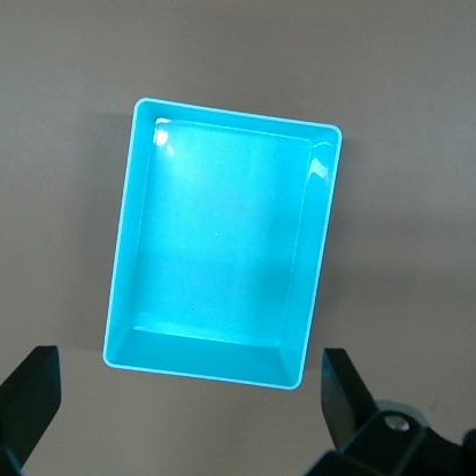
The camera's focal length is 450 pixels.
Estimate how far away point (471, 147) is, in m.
0.63
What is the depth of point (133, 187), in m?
0.55
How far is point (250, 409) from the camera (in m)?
0.65
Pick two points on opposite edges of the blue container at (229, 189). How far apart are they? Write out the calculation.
True span ≈ 24.6 cm
Opposite edges: (119, 231), (320, 258)
Span in pixels = √((320 - 119)² + (258 - 231)²) = 203 px
